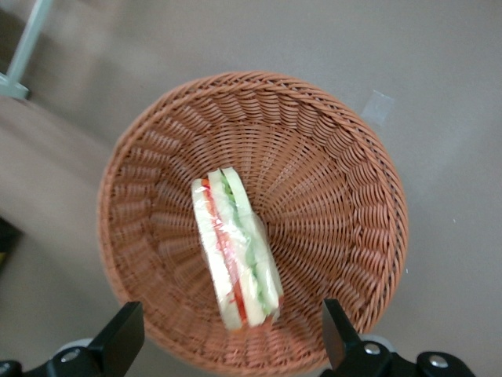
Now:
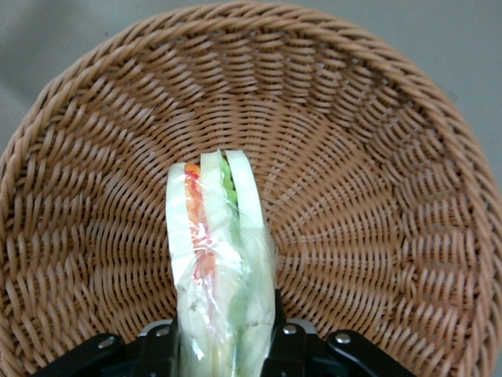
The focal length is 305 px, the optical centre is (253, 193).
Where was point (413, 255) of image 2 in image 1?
[359, 219]
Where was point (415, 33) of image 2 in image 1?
[359, 56]
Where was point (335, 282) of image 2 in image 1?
[308, 239]
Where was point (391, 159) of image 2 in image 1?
[340, 157]
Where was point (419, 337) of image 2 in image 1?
[361, 269]
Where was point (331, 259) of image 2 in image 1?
[304, 225]
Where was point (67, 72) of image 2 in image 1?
[127, 131]
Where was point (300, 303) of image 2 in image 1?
[288, 254]
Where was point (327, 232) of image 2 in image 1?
[300, 209]
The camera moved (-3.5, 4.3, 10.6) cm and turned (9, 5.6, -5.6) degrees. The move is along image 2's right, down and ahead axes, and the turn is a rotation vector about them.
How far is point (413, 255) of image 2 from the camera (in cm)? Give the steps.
In image 1: (359, 219)
Lens distortion: small
Corrected for the turn = (359, 219) rotated by (-9, -5.6, 5.6) degrees = (324, 276)
Parallax in x = 324 - 413 = -89 px
Pixels from centre = 324 - 253 = 71 px
Depth = (focal length × move right - pixels from centre × move ahead) / parallax = (305 × (-3.5) - 71 × 10.6) / (-89) = (-1067.5 - 752.6) / (-89) = -1820.1 / (-89) = 20.5 cm
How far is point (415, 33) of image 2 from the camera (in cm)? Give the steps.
In image 1: (359, 56)
Lens distortion: small
Corrected for the turn = (359, 56) rotated by (-9, -5.6, 5.6) degrees = (332, 122)
Parallax in y = 122 - 33 = 89 px
Pixels from centre = 122 - 193 = -71 px
Depth = (focal length × move down - pixels from centre × move ahead) / parallax = (305 × 4.3 - (-71) × 10.6) / 89 = (1311.5 - (-752.6)) / 89 = 2064.1 / 89 = 23.2 cm
